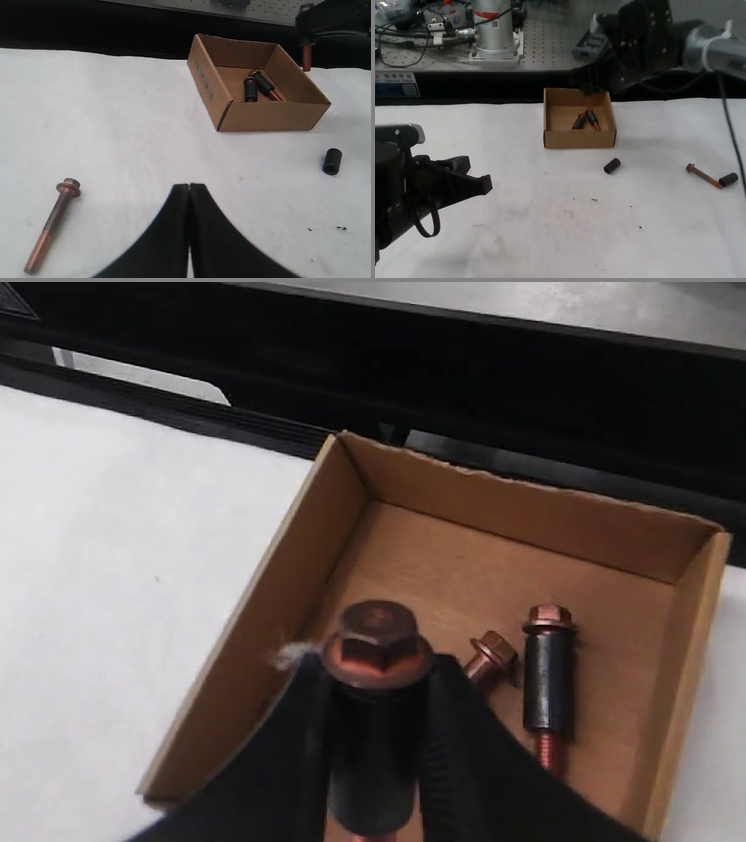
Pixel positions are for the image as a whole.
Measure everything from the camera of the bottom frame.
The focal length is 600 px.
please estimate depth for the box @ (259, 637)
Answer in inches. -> Approximately 9.3in
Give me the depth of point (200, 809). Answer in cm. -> Approximately 6.7cm
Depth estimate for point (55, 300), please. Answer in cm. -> Approximately 40.4cm
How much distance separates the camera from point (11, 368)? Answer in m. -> Approximately 0.397m
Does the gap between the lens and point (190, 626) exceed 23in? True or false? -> False
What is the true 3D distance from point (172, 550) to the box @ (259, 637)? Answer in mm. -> Approximately 100mm
